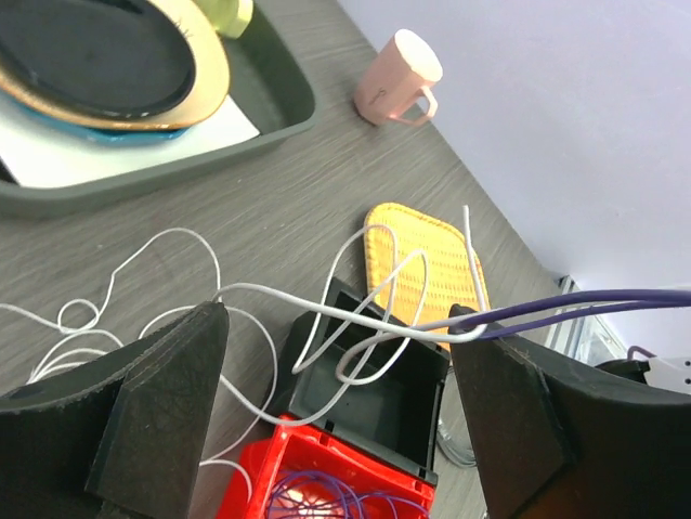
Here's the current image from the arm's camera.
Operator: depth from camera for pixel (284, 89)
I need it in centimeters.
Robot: around 49.7 centimeters
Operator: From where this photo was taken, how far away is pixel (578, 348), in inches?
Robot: around 27.7 inches
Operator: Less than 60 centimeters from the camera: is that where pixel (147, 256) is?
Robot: yep
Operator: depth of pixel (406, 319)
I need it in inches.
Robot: around 19.0 inches
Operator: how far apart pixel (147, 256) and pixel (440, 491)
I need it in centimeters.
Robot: around 35.7 centimeters
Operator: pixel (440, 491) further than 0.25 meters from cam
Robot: yep
